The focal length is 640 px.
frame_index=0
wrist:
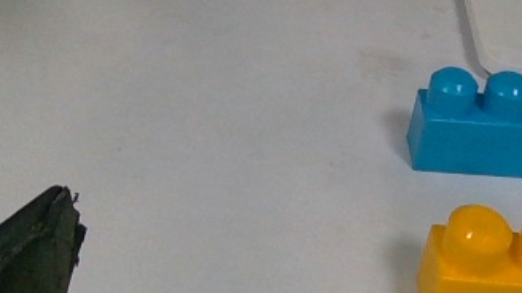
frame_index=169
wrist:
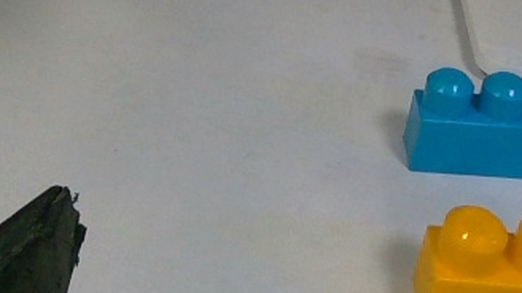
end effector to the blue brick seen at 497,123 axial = 224 millimeters
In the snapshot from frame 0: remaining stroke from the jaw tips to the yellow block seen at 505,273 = 115 millimeters
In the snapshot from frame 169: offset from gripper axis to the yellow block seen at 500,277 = 86 millimeters right, 134 millimeters down
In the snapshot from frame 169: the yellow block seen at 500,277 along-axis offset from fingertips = 114 millimeters
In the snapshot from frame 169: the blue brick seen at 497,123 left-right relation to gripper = right
